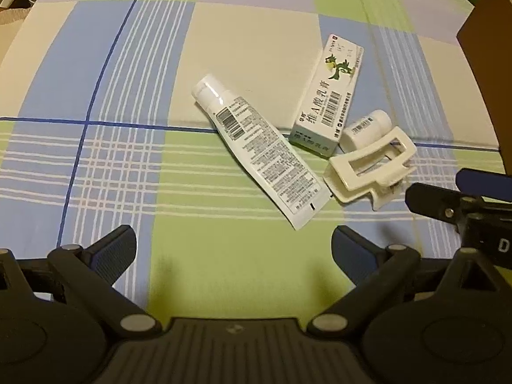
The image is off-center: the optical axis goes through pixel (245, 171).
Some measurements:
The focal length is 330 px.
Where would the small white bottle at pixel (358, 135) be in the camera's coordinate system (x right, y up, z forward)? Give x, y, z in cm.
(10.3, 1.3, 26.0)
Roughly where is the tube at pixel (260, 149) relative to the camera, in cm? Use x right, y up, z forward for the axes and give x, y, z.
(2.0, 0.1, 25.6)
